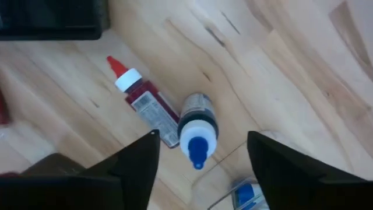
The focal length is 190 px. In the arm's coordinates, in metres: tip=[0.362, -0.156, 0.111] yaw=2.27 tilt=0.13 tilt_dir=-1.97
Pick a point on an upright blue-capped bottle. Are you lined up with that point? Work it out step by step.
Upright blue-capped bottle: pixel (197, 131)
Where the gripper would land: (202, 117)
Offset right in the picture: about -0.004 m
Offset up in the picture: about -0.007 m
Picture right, in the arm's axes = (cos(yaw), sin(yaw)) = (cos(2.27), sin(2.27)) = (-0.644, 0.765)
Picture up, in the arm's axes = (-sin(yaw), cos(yaw)) = (-0.765, -0.644)
Move = offset right * picture right + offset up * picture up = -0.004 * (-0.644, 0.765) + (-0.007) * (-0.765, -0.644) = (0.008, 0.001) m
Goal = tip + move = (0.362, -0.156) + (0.008, 0.001) = (0.370, -0.155) m
Distance to move = sqrt(0.008^2 + 0.001^2) = 0.008 m
Lined up (within 0.02 m)? 0.008 < 0.02, so yes
